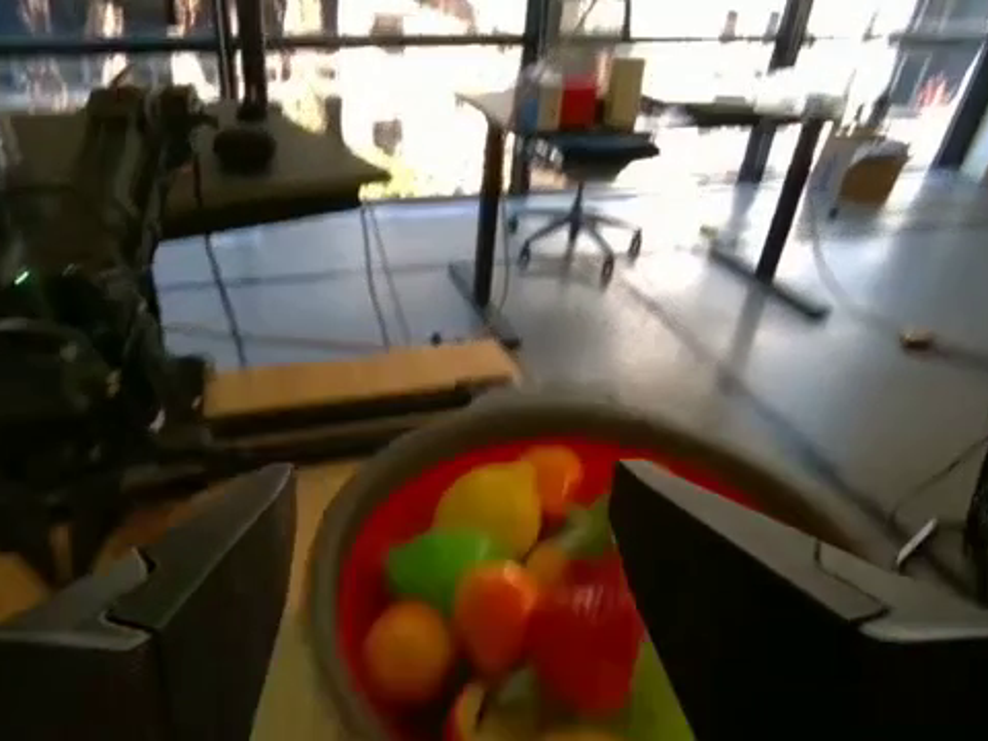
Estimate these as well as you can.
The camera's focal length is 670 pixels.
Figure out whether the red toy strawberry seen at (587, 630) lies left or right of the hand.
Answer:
Going by the photo, right.
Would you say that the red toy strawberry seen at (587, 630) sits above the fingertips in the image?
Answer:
No.
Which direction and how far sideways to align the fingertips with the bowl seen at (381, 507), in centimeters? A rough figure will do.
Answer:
Approximately 2 cm to the left.
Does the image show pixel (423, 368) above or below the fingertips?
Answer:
Pixel (423, 368) appears above the fingertips in the image.
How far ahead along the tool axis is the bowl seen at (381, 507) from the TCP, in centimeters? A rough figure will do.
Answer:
I'd say 14 cm.
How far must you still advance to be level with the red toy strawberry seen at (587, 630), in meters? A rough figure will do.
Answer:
Close to 0.05 m.
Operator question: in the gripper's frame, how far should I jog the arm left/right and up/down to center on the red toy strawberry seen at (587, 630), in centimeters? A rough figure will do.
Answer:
Move 4 cm to the right and 7 cm down.
